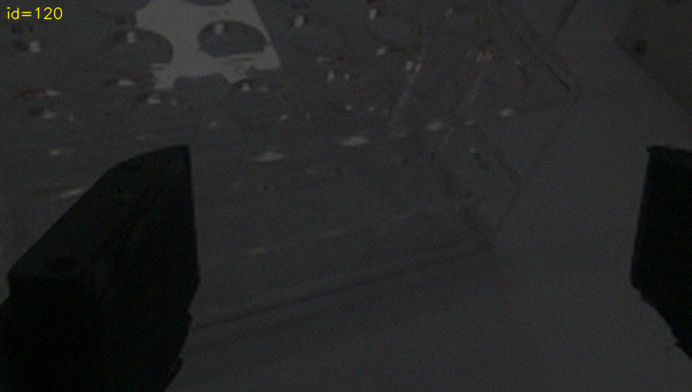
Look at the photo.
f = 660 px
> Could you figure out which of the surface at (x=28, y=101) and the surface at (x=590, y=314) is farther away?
The surface at (x=590, y=314).
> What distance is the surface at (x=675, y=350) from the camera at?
About 22cm.
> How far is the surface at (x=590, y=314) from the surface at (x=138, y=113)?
About 16cm.
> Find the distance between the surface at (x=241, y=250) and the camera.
About 19cm.
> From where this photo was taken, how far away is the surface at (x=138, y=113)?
About 15cm.
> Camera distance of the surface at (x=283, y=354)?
About 19cm.
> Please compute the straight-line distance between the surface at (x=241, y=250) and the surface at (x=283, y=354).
About 3cm.
